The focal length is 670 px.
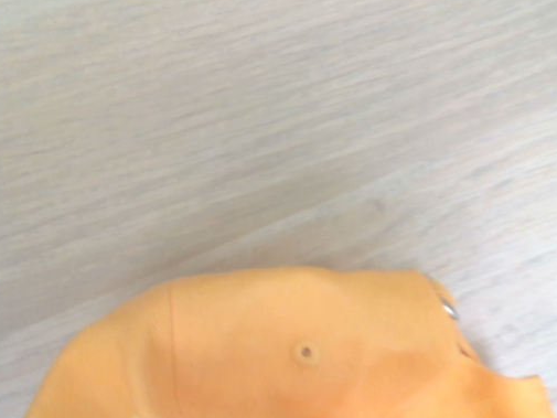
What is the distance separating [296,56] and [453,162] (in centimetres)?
7.2

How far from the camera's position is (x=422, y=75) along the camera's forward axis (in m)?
0.254

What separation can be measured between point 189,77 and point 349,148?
0.066 m

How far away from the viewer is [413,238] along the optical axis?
0.835 feet

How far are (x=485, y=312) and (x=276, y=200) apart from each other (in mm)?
91

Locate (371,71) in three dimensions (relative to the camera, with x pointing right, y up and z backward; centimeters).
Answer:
(3.5, 5.2, -25.3)

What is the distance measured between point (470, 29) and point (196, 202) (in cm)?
12.3

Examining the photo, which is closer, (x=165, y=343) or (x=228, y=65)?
(x=165, y=343)

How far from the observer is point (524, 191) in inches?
10.09

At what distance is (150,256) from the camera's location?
0.251 m

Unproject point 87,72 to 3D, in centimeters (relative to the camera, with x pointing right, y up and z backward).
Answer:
(-7.0, 5.1, -24.9)

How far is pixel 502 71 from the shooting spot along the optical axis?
256mm

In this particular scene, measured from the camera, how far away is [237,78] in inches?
9.88

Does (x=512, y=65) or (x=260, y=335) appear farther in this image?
(x=512, y=65)

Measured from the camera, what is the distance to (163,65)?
25.0 centimetres

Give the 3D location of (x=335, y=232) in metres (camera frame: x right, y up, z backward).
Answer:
(0.022, -0.009, -0.253)

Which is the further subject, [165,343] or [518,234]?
[518,234]

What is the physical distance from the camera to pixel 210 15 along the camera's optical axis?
250mm

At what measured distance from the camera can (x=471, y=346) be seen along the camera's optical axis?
255mm

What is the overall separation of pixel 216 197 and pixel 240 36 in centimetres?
6.1

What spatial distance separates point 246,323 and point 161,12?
12.3 centimetres
